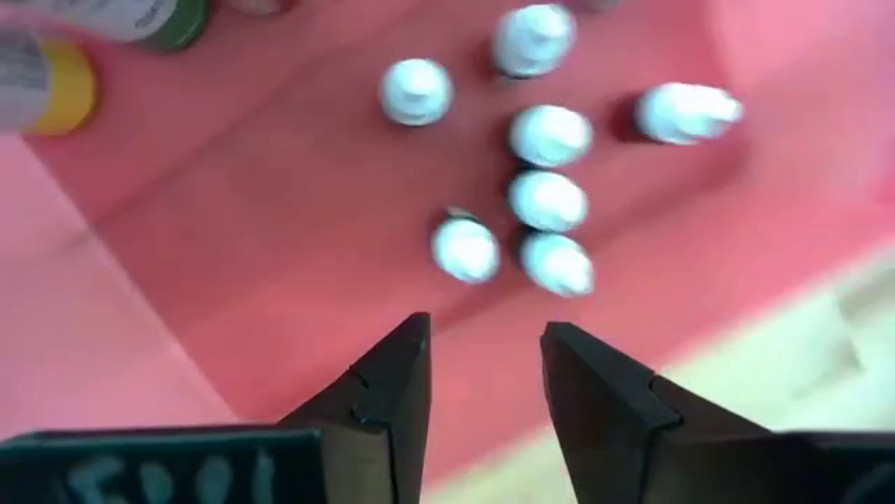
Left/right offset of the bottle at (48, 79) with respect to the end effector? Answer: left: 0.12 m
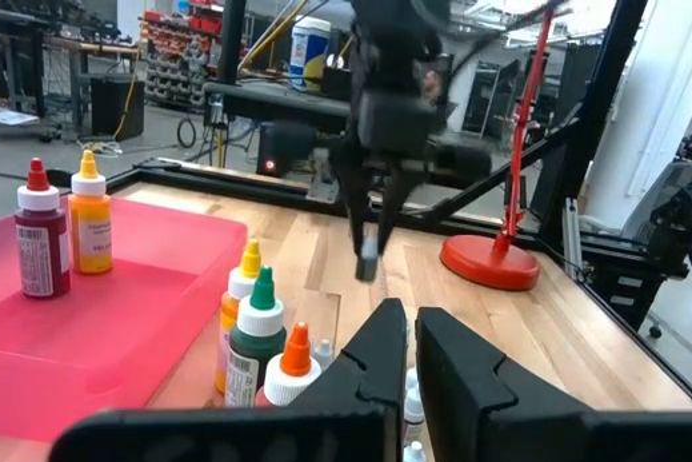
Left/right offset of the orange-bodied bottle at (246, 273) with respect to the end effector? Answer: left: 0.10 m
